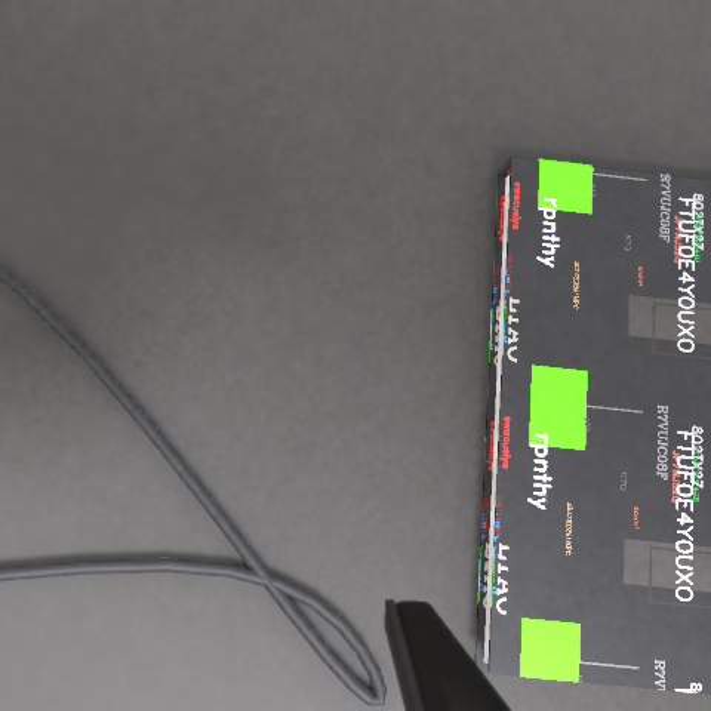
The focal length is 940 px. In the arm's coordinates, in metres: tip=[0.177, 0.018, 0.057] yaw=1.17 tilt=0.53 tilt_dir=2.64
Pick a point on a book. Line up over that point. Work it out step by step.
Book: pixel (674, 436)
Where the gripper would land: (172, 578)
Gap right in the image ≈ 0.129 m
Gap up in the image ≈ 0.035 m
Image right, in the arm's axes = (cos(yaw), sin(yaw)) = (cos(1.17), sin(1.17)) = (0.390, 0.921)
Image up, in the arm's axes = (-sin(yaw), cos(yaw)) = (-0.921, 0.390)
Move = gap right * image right + gap up * image up = 0.129 * (0.390, 0.921) + 0.035 * (-0.921, 0.390) = (0.018, 0.132) m
New position = tip + move = (0.177, 0.018) + (0.018, 0.132) = (0.195, 0.150) m
Distance to move = sqrt(0.018^2 + 0.132^2) = 0.133 m
Lined up before the move (within 0.02 m)? 0.133 >= 0.02, so no
